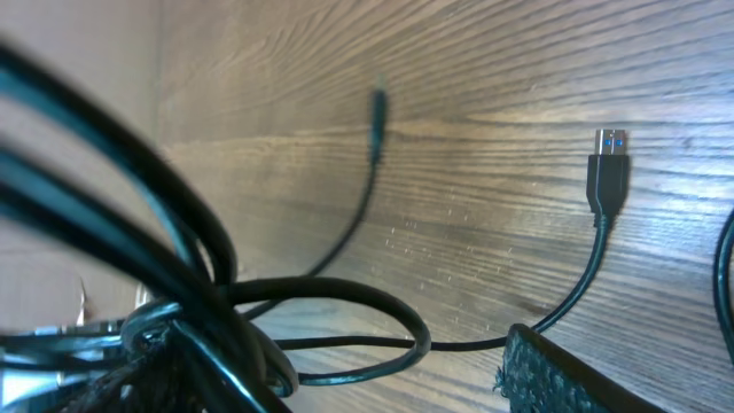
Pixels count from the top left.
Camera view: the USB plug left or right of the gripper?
right
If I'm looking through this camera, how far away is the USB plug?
18.6 cm
